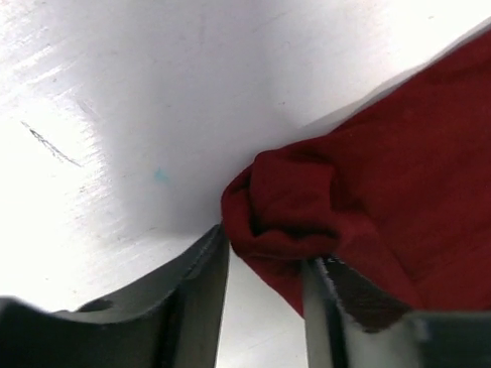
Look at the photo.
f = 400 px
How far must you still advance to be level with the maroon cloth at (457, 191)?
about 3.2 centimeters
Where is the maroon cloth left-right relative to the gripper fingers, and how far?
8.6 centimeters right
